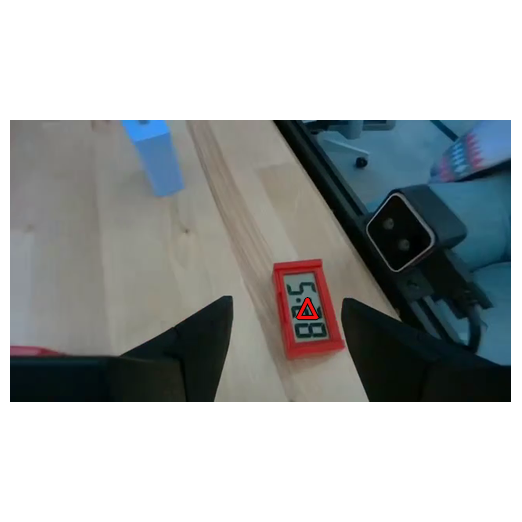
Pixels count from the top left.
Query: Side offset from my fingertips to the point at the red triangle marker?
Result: Right 1.9 cm
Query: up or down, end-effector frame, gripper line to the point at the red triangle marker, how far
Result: Down 2.9 cm
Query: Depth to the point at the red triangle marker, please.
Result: 16.6 cm
